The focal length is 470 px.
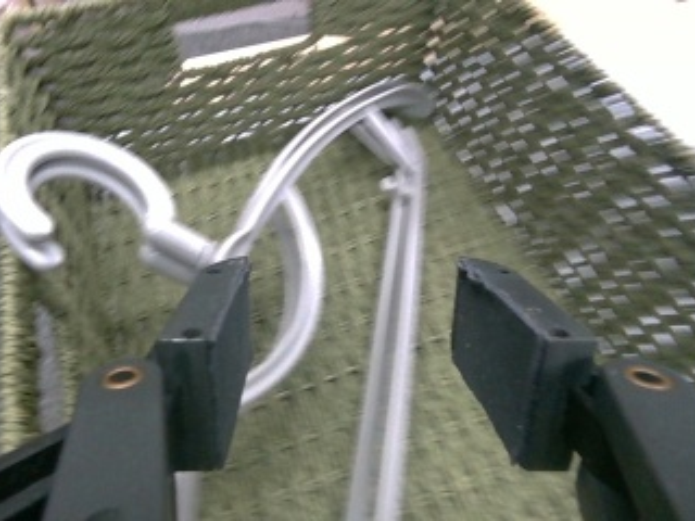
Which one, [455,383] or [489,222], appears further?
[489,222]

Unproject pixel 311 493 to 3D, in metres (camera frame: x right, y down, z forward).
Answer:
(-0.017, 0.110, 0.219)

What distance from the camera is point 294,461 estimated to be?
226 mm

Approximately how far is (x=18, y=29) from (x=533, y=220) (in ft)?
0.949

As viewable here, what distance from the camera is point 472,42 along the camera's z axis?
0.285 m

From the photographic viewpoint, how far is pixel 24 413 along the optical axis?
12.8cm

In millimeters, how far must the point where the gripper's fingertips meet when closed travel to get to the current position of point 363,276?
167

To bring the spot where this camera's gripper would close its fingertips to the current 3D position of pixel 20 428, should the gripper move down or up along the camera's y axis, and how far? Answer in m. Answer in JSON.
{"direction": "down", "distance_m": 0.039}

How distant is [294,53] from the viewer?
0.965ft

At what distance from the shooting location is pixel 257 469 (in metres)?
0.222

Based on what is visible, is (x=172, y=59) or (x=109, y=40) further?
(x=172, y=59)

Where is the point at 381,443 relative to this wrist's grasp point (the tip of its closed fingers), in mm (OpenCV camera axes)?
(15, 83, 118)

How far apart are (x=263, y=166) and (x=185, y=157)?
0.055m

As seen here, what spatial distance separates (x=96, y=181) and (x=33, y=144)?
0.085 feet

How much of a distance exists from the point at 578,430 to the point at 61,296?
18.5 cm

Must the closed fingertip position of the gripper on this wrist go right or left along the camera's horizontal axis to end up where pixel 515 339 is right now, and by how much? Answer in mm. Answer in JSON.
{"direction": "right", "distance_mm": 27}

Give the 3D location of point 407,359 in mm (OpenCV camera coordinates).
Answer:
(31, 52, 252)

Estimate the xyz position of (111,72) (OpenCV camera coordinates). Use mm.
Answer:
(-131, -105, 252)

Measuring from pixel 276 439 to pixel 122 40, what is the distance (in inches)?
8.77

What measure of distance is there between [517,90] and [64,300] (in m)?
0.248

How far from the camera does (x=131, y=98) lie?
26.9 cm

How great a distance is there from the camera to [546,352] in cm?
7.5

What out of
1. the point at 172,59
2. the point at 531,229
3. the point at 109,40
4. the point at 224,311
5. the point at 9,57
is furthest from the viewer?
the point at 531,229

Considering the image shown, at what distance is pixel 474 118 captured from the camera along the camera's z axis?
0.306 meters

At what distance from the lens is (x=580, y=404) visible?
73 millimetres

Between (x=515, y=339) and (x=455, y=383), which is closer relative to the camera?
(x=515, y=339)

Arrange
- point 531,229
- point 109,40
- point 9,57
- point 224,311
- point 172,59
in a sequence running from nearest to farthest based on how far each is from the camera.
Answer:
point 224,311 < point 9,57 < point 109,40 < point 172,59 < point 531,229
